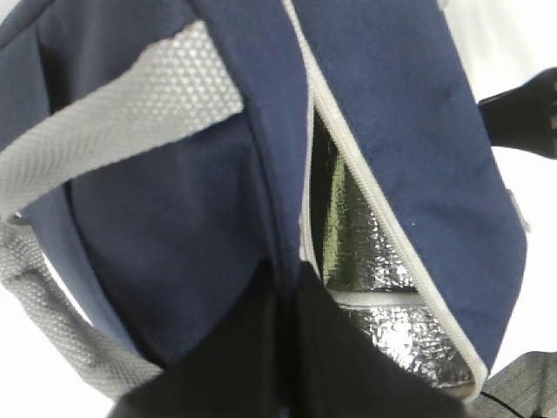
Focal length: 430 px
**Question:** Is the camera closer to pixel (x=290, y=312) than to pixel (x=553, y=37)?
**Answer:** yes

**Question:** Estimate depth: pixel (x=319, y=351). Use mm. A rough figure will do. Leave out the unit.
**Answer:** 74

**Question:** Where along the depth axis is pixel (x=359, y=358), counting from the camera in mm? A rough figure will do. Leave out the unit.
**Answer:** 72

**Question:** In three-dimensional space, how far apart are pixel (x=290, y=312) and pixel (x=359, y=358) in mm? A rough figure will do. Leave out the unit.
**Answer:** 27

**Question:** Pixel (x=319, y=351) to pixel (x=553, y=37), how far in mm? A rough figure will do. Leave out the unit.
**Answer:** 453

